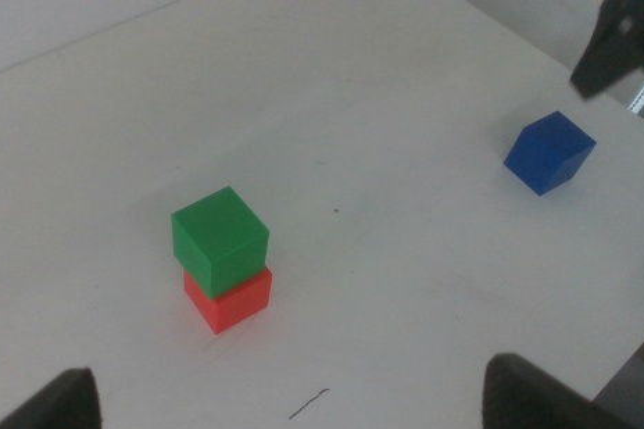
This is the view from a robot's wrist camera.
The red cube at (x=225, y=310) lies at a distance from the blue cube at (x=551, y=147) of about 35 cm.
